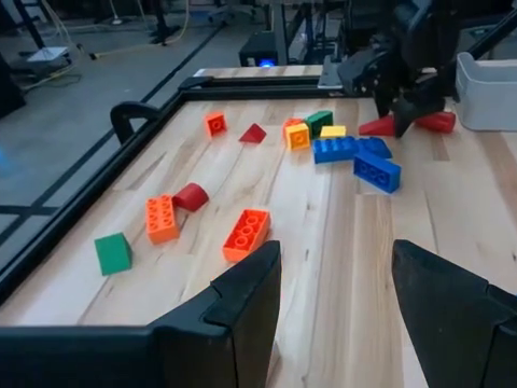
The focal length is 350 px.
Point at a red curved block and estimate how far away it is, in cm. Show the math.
Location: (191, 197)
Edges: (181, 207), (201, 188)
Size in the image = √((201 − 181)² + (207 − 188)²) = 28 px
Real size ≈ 3.6 cm
Depth = focal length × real size ÷ size in the image = 350 × 3.6 ÷ 28 = 45.0 cm
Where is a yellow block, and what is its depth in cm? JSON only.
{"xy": [335, 130], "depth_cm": 54.2}
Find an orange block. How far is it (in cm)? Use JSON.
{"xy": [247, 238], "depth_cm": 37.8}
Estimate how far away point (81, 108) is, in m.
3.090
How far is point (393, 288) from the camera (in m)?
0.339
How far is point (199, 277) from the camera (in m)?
0.368
